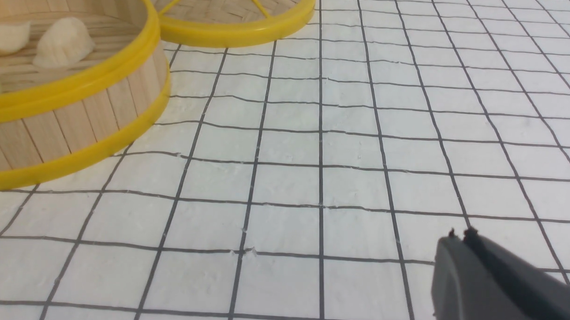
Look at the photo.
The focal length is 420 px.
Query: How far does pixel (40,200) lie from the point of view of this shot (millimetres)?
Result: 279 mm
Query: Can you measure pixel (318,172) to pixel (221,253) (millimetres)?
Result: 94 mm
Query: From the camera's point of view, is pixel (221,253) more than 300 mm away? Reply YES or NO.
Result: NO
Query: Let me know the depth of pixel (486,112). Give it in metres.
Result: 0.368 m
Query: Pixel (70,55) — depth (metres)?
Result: 0.354 m
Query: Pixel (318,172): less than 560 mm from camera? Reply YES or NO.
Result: YES
